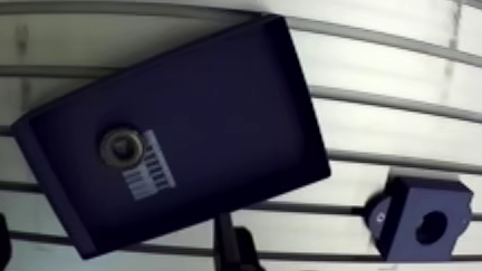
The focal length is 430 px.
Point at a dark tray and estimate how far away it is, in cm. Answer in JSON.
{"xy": [214, 100], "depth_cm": 31.2}
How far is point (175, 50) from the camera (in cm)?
28.1
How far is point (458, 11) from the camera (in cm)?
28.1
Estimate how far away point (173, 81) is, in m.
0.307
